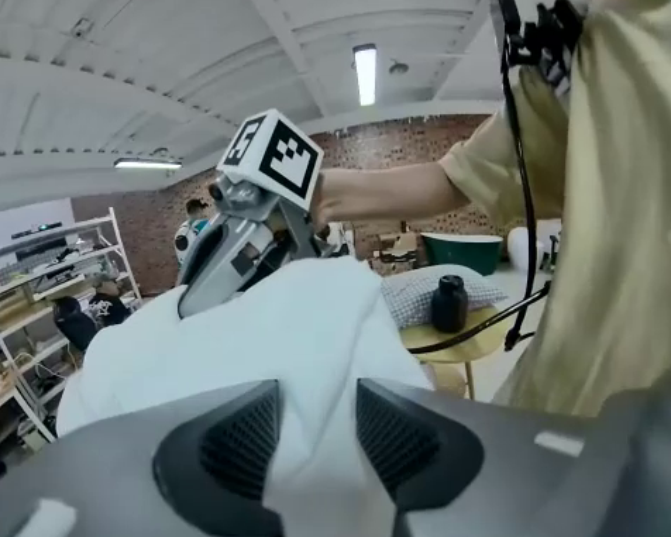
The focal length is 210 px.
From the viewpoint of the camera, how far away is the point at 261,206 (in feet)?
0.490

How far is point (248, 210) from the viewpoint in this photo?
152 mm

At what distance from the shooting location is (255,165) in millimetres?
135

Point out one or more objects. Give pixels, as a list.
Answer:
- small round side table (485, 337)
- dark bottle (450, 302)

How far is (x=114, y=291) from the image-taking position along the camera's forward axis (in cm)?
117.2
